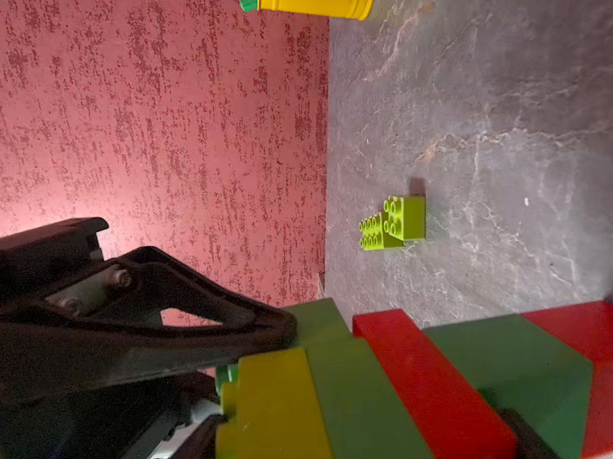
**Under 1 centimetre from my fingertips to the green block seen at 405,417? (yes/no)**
No.

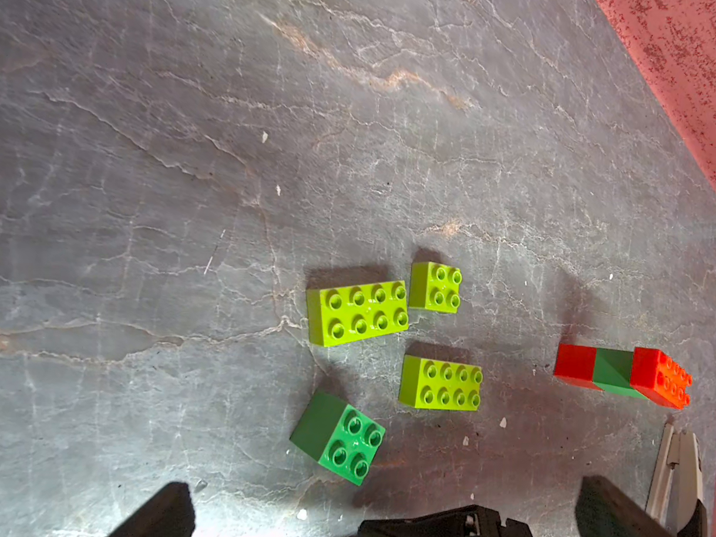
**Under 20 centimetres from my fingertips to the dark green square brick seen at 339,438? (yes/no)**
Yes.

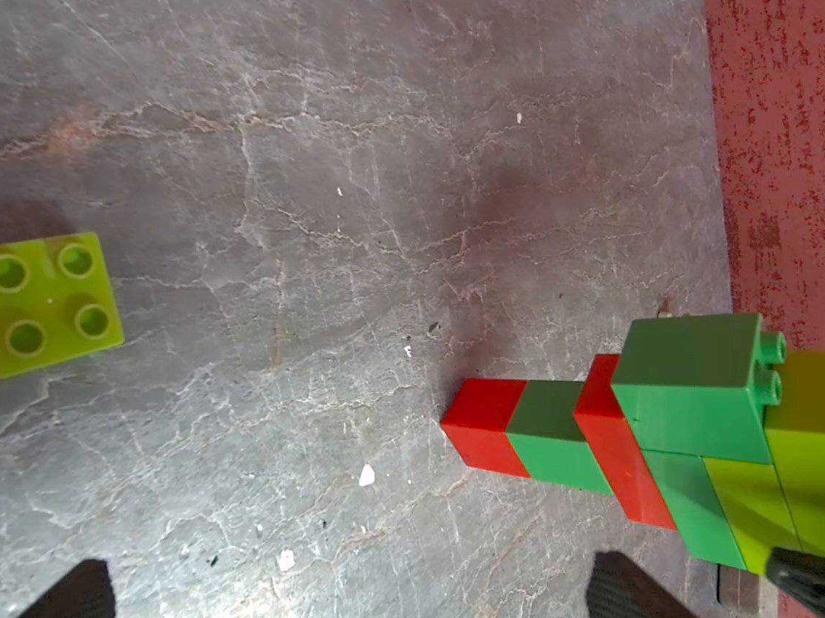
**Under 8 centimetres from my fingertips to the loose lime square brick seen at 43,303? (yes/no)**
No.

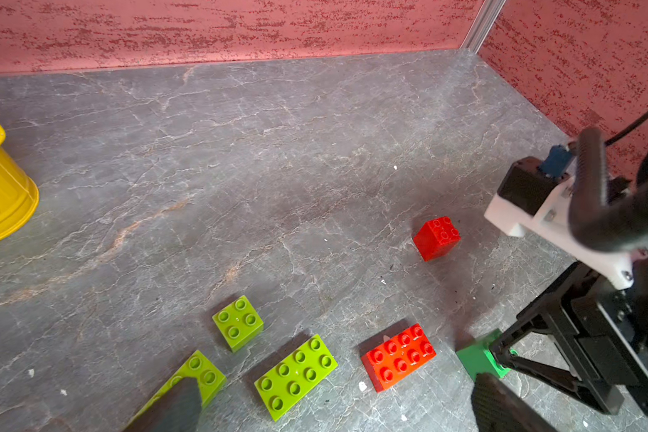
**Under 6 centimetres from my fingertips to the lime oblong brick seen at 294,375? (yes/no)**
No.

